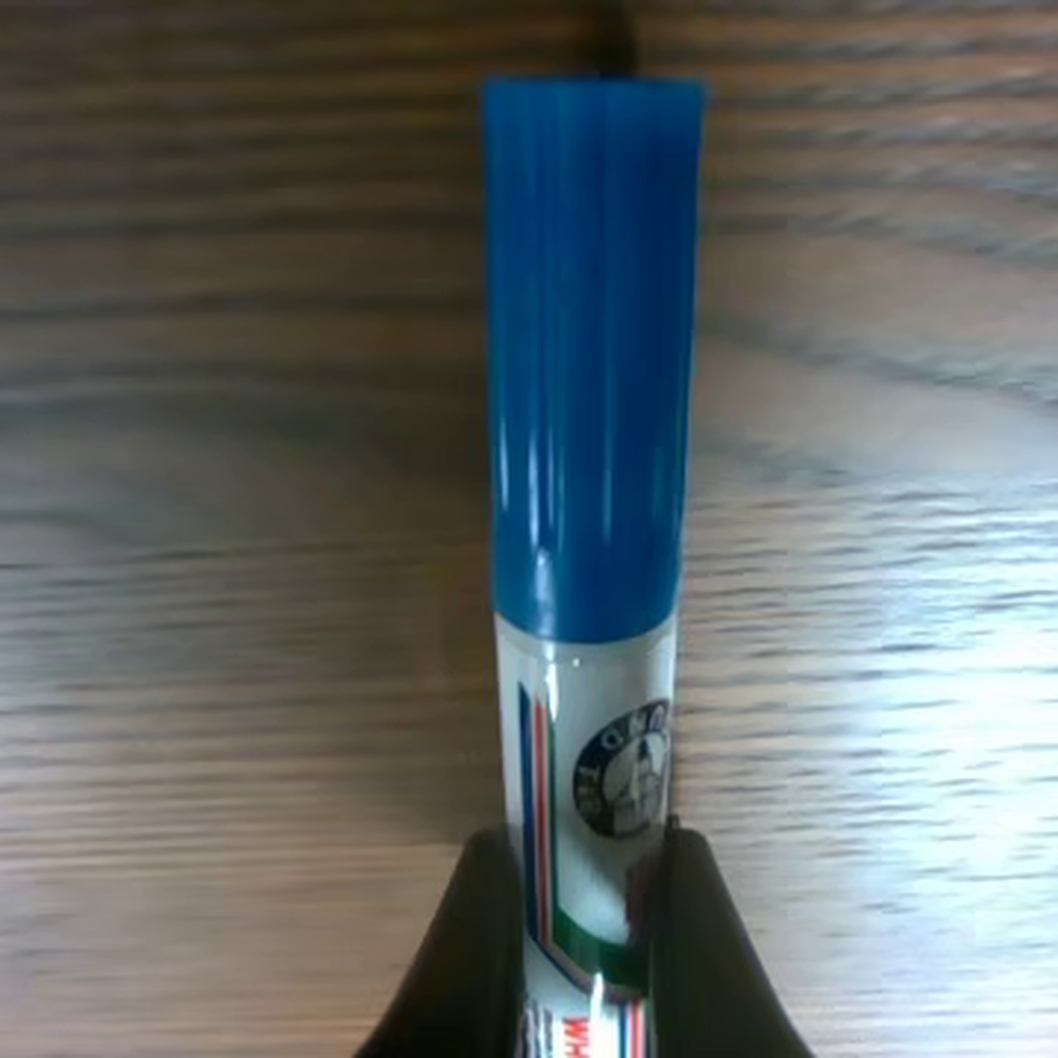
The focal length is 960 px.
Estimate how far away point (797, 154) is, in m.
0.072
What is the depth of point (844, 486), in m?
0.083
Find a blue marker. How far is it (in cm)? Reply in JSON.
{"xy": [595, 136], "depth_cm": 6.0}
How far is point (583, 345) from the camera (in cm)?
6.4
